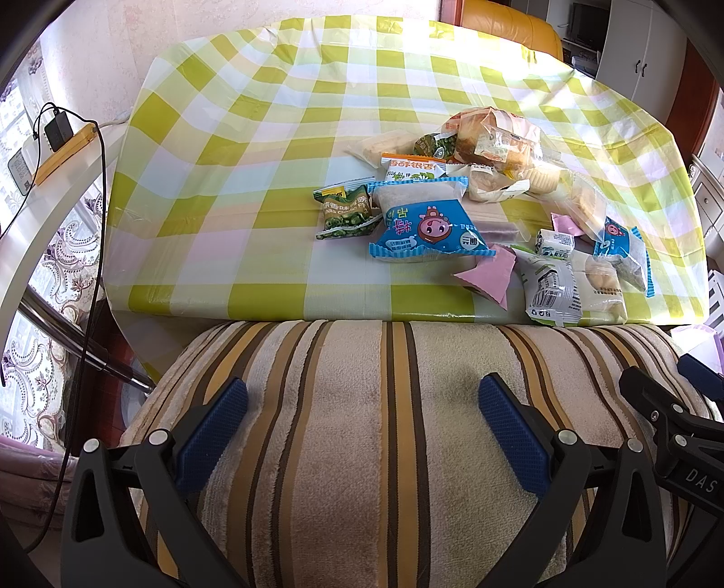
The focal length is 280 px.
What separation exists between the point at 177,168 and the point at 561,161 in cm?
43.8

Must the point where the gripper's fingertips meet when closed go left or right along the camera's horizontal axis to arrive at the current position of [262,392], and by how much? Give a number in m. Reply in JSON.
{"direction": "left", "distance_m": 0.044}

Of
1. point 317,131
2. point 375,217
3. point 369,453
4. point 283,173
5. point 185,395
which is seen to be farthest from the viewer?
point 317,131

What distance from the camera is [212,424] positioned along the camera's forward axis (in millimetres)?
79

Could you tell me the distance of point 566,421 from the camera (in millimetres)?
89

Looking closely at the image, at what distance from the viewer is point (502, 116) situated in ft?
0.550

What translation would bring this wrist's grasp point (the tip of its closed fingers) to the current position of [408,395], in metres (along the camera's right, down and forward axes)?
(0.019, 0.003, -0.024)

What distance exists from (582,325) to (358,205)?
0.659ft

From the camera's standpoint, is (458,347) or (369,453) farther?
(458,347)

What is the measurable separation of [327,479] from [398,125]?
15.51 inches

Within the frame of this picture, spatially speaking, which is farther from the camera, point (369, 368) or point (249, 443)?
point (369, 368)

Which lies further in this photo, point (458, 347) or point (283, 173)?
point (283, 173)

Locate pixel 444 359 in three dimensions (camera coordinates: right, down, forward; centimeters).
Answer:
(3.7, 2.6, 12.1)

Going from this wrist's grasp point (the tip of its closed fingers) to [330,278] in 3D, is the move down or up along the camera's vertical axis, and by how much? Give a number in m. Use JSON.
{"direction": "up", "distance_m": 0.051}

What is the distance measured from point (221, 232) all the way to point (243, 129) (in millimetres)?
201

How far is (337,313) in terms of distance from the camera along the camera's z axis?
179mm

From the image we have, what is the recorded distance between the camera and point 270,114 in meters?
0.331

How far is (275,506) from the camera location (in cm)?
7.2

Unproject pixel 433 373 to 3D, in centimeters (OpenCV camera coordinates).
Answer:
(3.0, 3.1, 11.5)

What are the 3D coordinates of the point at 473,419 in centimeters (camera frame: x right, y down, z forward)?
(4.3, 4.6, 9.6)

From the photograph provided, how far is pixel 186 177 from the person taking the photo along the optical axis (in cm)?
25.2

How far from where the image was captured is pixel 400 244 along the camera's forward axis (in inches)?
6.80

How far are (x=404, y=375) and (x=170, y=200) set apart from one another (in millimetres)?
296

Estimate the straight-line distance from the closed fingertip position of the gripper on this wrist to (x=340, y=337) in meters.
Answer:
0.021

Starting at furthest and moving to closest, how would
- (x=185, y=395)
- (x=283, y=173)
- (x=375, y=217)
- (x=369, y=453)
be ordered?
(x=283, y=173) → (x=375, y=217) → (x=185, y=395) → (x=369, y=453)

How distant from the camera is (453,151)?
24.2 centimetres

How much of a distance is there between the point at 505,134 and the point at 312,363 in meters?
0.213
